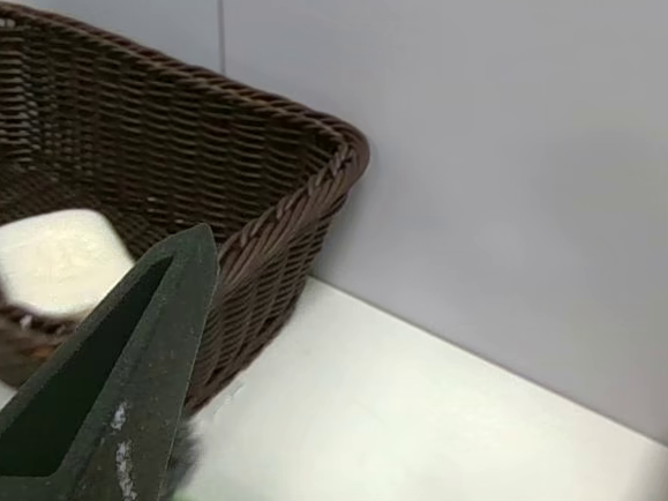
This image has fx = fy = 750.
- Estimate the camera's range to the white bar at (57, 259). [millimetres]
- 435 mm.
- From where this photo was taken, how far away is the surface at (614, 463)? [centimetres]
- Around 37.0 cm.
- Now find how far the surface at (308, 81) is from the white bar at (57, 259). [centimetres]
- Looks like 16.9 cm.
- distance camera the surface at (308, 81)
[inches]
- About 16.1 in.
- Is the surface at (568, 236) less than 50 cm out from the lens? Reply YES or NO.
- YES
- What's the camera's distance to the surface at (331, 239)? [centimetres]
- The depth is 45.8 cm.
